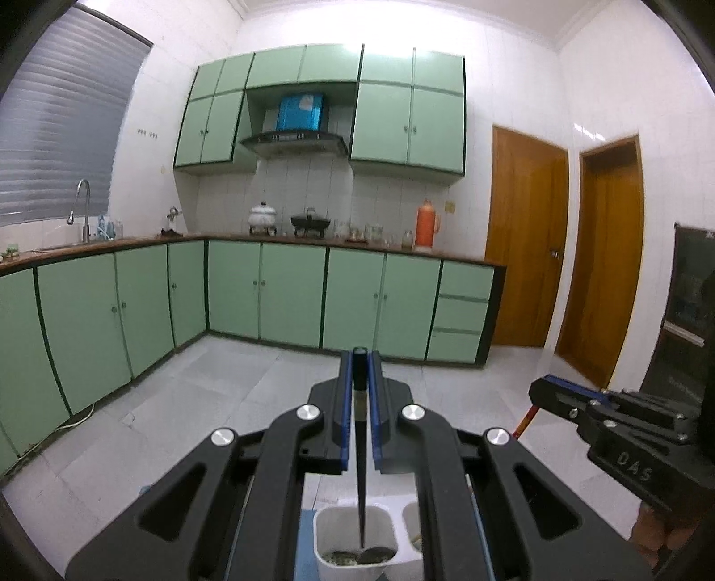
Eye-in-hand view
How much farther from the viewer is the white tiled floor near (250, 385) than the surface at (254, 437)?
About 1.32 m.
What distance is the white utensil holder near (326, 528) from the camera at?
Somewhere near 0.18 m.
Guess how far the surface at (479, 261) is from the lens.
That's 1.65 m.
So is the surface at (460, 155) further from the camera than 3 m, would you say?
Nope
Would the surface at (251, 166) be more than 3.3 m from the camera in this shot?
Nope
